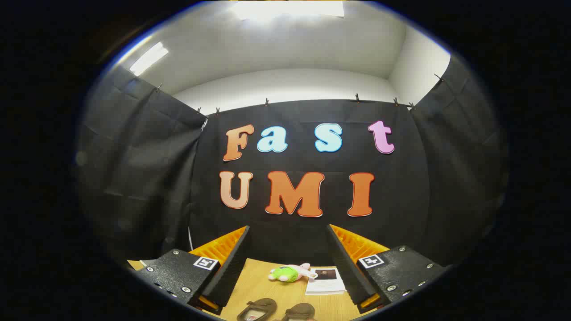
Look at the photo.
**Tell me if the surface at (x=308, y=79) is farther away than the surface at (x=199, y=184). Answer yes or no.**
Yes

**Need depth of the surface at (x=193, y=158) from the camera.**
Around 116.6 cm

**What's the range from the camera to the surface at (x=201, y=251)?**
Around 8.2 cm

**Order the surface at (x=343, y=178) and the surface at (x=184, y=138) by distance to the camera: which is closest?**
The surface at (x=343, y=178)

